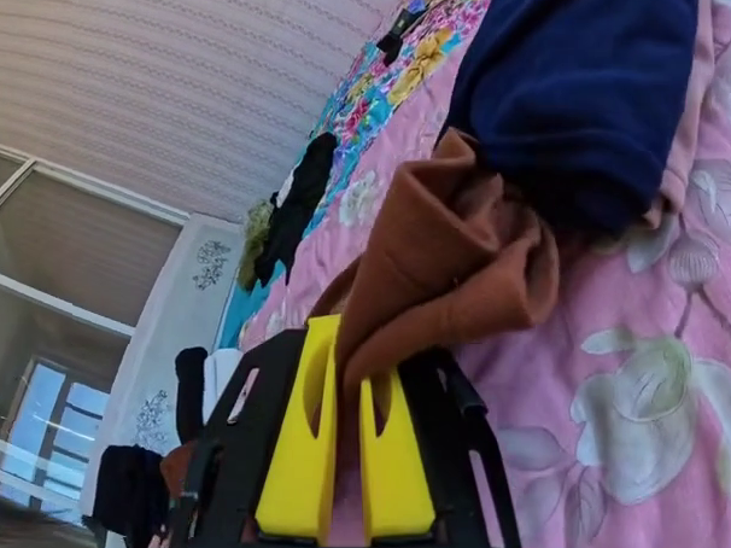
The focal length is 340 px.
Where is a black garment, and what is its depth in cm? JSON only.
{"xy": [313, 174], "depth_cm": 91.3}
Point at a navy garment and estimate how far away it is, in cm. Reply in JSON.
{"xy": [573, 82], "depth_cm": 12.7}
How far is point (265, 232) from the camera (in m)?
1.350
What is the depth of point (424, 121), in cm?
44.5
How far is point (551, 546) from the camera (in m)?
0.136
